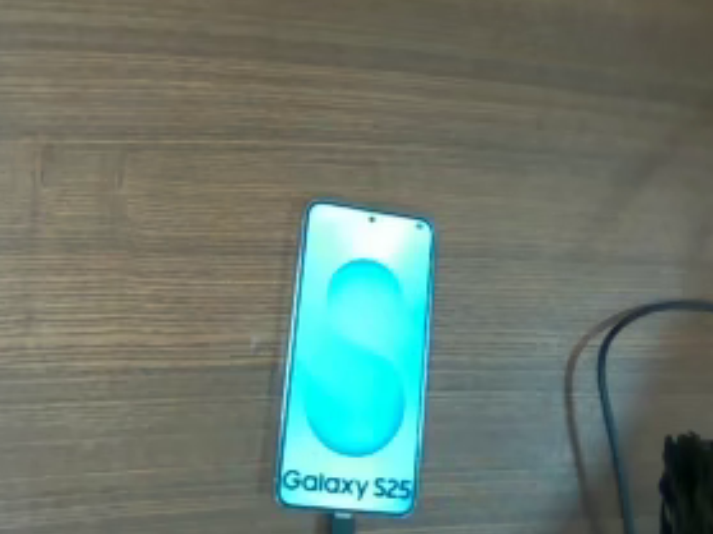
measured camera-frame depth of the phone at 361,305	41 cm
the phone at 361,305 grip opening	7 cm
